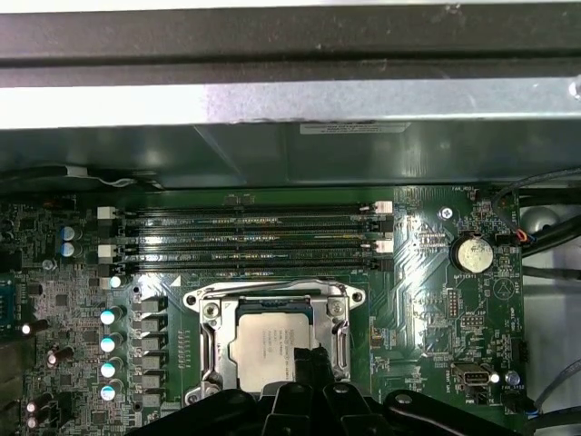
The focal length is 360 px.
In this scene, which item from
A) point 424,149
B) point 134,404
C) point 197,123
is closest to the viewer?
point 197,123

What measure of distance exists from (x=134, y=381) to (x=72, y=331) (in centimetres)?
4.6

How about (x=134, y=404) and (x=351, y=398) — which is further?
(x=134, y=404)

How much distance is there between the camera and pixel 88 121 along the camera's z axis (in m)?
0.06

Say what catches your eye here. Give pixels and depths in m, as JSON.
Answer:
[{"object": "silvery metal cpu cover", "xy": [211, 339], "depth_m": 0.198}, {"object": "dull silver-grey square cpu", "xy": [273, 341], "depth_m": 0.195}]

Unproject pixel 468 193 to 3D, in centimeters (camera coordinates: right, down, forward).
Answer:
(10.3, -1.6, 20.6)

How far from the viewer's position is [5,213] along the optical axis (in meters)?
0.20

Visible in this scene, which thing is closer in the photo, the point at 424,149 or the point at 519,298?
the point at 424,149

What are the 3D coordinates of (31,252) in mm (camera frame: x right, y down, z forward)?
(-150, 18, 205)

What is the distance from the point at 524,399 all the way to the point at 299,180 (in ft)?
0.57

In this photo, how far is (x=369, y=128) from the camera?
10.0 centimetres

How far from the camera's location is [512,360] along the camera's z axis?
0.20 meters

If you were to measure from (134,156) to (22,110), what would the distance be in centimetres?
8.2

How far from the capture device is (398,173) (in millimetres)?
169

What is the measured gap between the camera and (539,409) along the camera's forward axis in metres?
0.18

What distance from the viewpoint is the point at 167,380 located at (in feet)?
0.66

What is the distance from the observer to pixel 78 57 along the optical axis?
0.06m

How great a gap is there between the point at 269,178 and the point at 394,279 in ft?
0.30
